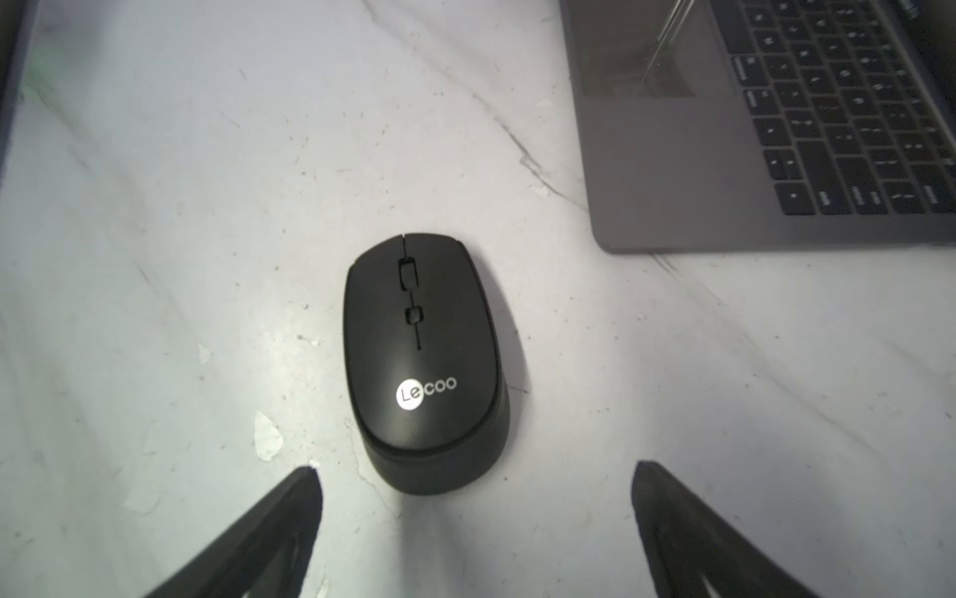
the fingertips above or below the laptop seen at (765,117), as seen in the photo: below
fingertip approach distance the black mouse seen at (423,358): 3 centimetres
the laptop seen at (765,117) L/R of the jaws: right
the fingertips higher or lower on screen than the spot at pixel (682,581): higher
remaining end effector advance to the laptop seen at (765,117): 14 centimetres
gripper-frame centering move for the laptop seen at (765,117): 16 centimetres right; 9 centimetres up
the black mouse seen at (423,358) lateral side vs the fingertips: left
